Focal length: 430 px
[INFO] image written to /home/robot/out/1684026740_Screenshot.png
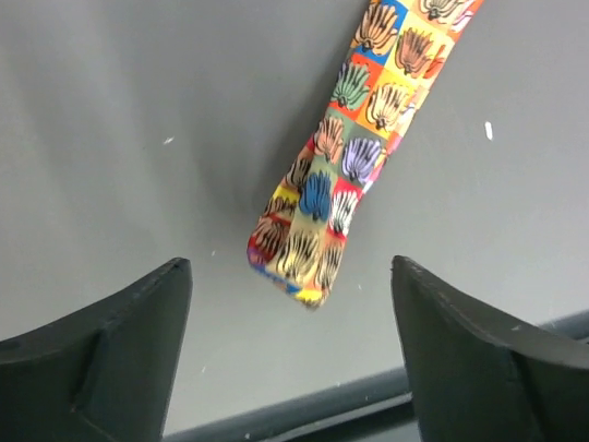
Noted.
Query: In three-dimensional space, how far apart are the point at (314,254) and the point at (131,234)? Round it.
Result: Roughly 3 inches.
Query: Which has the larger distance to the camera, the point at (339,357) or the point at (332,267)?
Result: The point at (339,357).
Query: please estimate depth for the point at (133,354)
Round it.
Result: Roughly 4 inches.
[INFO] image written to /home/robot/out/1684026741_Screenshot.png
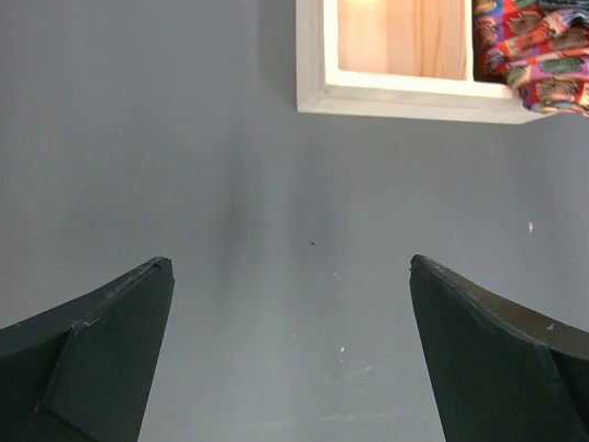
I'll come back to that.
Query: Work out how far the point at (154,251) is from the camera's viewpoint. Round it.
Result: Roughly 9 inches.
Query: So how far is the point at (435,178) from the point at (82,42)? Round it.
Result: Roughly 9 inches.
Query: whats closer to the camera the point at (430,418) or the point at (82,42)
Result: The point at (82,42).
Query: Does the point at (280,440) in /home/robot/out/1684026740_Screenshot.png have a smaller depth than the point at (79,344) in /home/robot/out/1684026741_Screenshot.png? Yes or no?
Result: No.
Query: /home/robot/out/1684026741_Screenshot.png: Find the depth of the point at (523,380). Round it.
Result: Roughly 3 inches.
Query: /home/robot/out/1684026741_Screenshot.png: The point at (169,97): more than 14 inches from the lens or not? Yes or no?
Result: No.
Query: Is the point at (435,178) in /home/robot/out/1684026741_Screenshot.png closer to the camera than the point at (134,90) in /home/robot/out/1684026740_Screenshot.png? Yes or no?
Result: No.
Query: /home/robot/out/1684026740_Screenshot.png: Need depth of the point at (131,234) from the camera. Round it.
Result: Roughly 7 inches.
